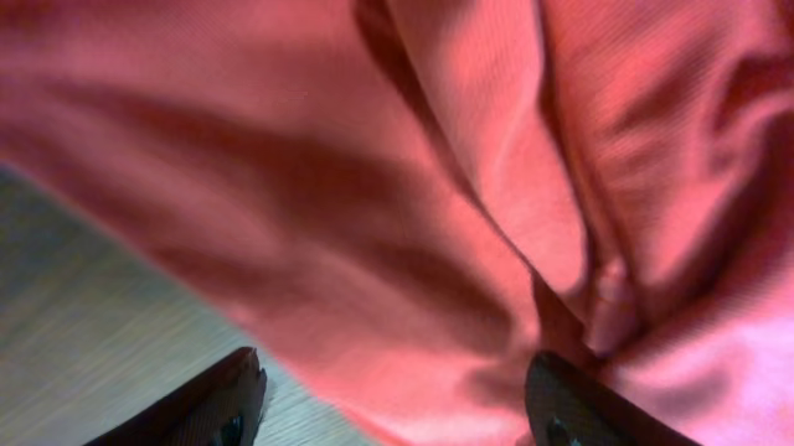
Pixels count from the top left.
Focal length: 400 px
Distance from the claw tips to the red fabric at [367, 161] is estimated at five centimetres.
